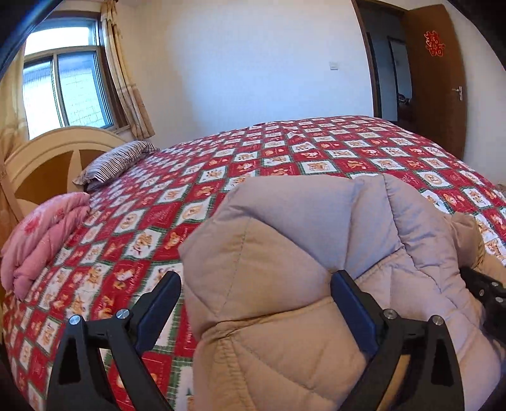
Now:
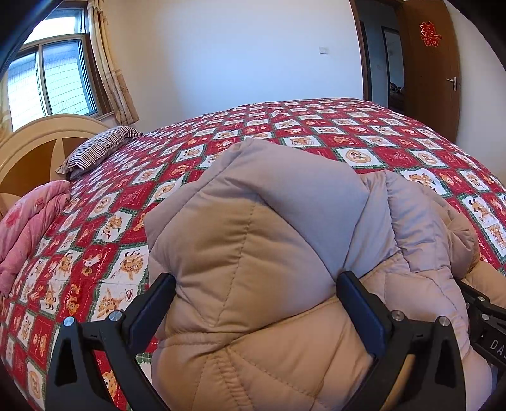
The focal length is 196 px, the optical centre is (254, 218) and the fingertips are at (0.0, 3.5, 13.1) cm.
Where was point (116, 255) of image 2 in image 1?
[148, 271]
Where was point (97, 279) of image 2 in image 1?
[131, 292]
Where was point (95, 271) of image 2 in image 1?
[129, 285]
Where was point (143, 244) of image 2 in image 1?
[176, 262]
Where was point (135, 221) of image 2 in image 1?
[166, 239]
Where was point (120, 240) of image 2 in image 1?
[152, 257]
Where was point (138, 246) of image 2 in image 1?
[172, 263]
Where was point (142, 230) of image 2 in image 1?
[174, 249]
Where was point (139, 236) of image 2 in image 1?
[172, 254]
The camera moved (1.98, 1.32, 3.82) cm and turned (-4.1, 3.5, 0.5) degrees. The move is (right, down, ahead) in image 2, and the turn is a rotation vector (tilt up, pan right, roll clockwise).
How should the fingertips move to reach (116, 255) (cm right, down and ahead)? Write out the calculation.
In image 1: (148, 271)
Lens distortion: too large to triangulate
Depth by eye: about 23.7 cm
Right of the camera: about -21.0 cm
Down from the camera: about 5.7 cm
Offset = (right, down, depth) - fingertips = (-21.0, 5.7, 23.7) - (0.0, 3.5, 13.1) = (-21.0, 2.2, 10.6) cm
Would closing now pinch that exact spot? no
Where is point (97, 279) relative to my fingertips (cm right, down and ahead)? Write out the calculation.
In image 1: (131, 292)
Lens distortion: too large to triangulate
Depth by eye: about 20.2 cm
Right of the camera: about -22.7 cm
Down from the camera: about 8.8 cm
Offset = (right, down, depth) - fingertips = (-22.7, 8.8, 20.2) - (0.0, 3.5, 13.1) = (-22.7, 5.3, 7.1) cm
Would closing now pinch that exact spot? no
